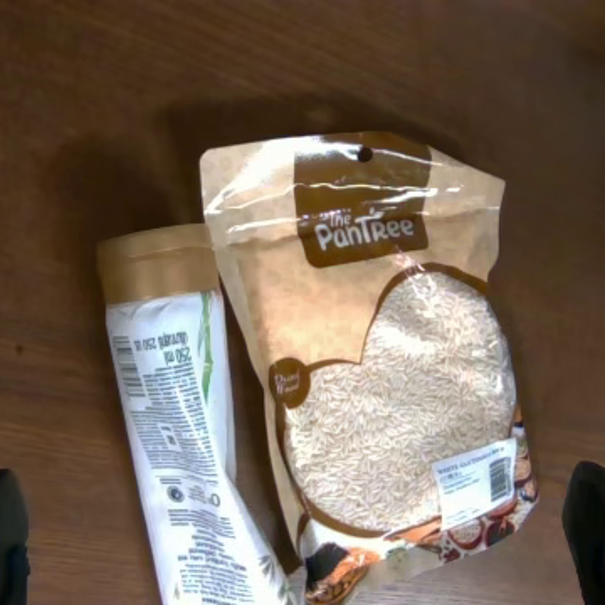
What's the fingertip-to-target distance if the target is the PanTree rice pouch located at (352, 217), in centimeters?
19.6 centimeters in a straight line.

